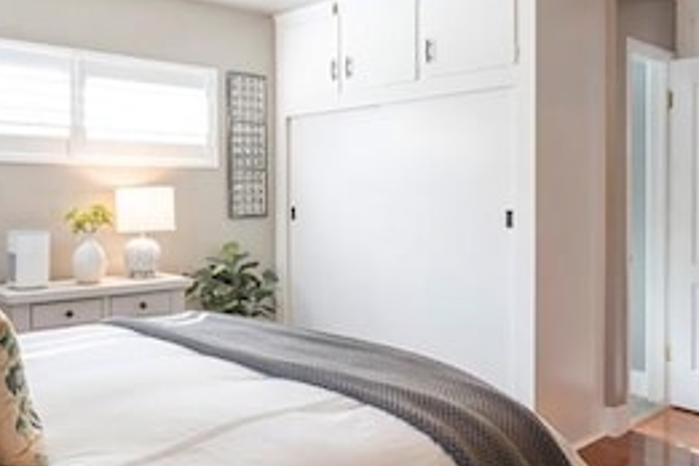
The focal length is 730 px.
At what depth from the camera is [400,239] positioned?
4.23 m

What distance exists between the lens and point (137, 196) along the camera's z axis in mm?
3825

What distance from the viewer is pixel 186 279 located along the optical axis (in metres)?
3.93

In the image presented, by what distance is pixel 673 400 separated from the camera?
465 cm

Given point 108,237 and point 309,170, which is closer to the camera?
point 108,237

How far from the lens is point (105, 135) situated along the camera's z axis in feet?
12.9

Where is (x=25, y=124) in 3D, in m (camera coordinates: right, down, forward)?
(-1.70, -0.57, 3.57)

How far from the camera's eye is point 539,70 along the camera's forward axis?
3540 millimetres

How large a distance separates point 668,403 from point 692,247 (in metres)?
0.95

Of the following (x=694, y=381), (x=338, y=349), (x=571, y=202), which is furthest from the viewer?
(x=694, y=381)

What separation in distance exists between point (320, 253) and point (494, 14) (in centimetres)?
181

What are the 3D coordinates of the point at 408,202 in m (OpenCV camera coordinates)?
(0.30, -0.18, 4.16)

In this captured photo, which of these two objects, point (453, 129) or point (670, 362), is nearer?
point (453, 129)

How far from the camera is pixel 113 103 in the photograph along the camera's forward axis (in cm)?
394

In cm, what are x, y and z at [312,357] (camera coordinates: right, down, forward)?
(-12, 34, 200)

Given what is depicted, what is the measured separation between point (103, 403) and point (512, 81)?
8.66ft

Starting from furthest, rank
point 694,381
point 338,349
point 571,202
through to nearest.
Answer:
point 694,381, point 571,202, point 338,349

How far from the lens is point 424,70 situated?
13.0ft

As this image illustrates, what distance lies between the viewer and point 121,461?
130cm

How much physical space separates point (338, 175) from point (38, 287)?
75.9 inches

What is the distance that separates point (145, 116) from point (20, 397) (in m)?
3.04

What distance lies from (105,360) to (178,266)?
235cm

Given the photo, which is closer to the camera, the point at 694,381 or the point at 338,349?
the point at 338,349
